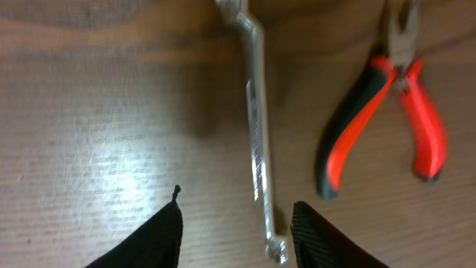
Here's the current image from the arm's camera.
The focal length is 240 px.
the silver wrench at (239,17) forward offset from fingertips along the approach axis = 53 mm
